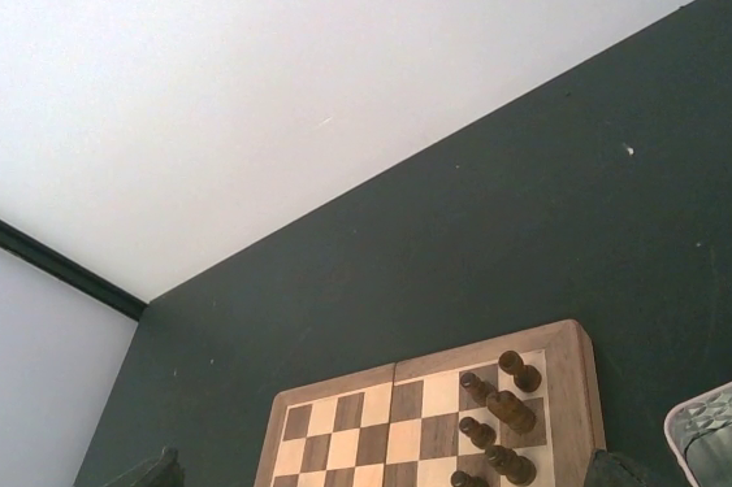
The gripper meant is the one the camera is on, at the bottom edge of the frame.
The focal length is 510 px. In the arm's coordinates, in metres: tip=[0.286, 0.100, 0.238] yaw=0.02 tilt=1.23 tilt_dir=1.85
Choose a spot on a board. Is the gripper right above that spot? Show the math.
Board: pixel (366, 447)
Where the gripper would land: below the picture
Gap right in the picture ≈ -0.168 m
Gap up in the picture ≈ 0.126 m
Picture right, in the arm's axes = (cos(yaw), sin(yaw)) = (cos(0.02), sin(0.02)) = (1.000, 0.020)
Picture up, in the arm's axes = (-sin(yaw), cos(yaw)) = (-0.020, 1.000)
Move = gap right × picture right + gap up × picture up = -0.168 × (1.000, 0.020) + 0.126 × (-0.020, 1.000) = (-0.171, 0.123) m
New position = tip + move = (0.286, 0.100) + (-0.171, 0.123) = (0.115, 0.223) m
Distance to move = √((-0.171)² + 0.123²) = 0.211 m
Lined up (within 0.02 m)? 0.211 ≥ 0.02, so no
